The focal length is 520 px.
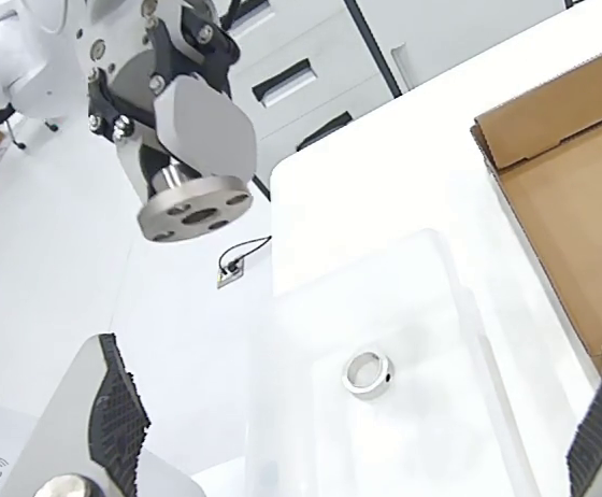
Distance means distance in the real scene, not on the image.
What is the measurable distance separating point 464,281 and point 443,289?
0.023 m

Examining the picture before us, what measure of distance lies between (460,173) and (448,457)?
0.344m

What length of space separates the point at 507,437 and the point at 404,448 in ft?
0.298

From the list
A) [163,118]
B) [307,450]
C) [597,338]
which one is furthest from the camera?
[307,450]

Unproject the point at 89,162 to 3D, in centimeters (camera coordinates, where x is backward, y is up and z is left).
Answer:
(-368.5, 53.6, 137.8)

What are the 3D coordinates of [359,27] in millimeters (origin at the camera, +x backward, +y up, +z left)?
(-1020, 418, -104)

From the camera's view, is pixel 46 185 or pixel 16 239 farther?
pixel 46 185

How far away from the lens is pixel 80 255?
9.327 ft

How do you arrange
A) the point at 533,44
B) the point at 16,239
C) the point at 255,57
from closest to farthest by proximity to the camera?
1. the point at 533,44
2. the point at 255,57
3. the point at 16,239

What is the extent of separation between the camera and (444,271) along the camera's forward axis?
519 mm

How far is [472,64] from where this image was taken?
2.437 ft

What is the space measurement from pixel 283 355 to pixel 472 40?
0.787 m

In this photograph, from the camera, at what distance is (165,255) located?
2.383 m

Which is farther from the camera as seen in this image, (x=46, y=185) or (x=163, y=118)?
(x=46, y=185)

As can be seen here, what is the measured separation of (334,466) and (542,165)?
1.245 ft

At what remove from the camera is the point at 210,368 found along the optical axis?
1.754m

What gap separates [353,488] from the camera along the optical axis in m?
0.423

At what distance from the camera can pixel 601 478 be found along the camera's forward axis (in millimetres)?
70

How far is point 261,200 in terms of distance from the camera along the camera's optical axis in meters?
2.225

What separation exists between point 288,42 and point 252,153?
2.743 ft

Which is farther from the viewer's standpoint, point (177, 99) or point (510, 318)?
point (510, 318)

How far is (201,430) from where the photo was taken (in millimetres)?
1593

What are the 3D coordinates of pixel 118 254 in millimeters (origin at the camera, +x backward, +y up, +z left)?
(-2628, -40, 871)
